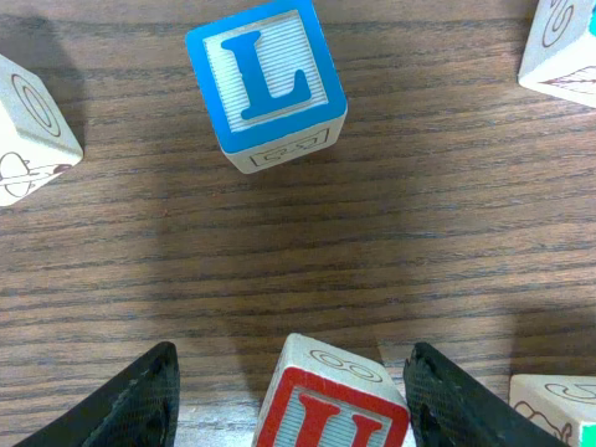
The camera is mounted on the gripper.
Input: distance left right from fingers to the wooden cube at x=334, y=404?
Output: Right: 1.1 centimeters.
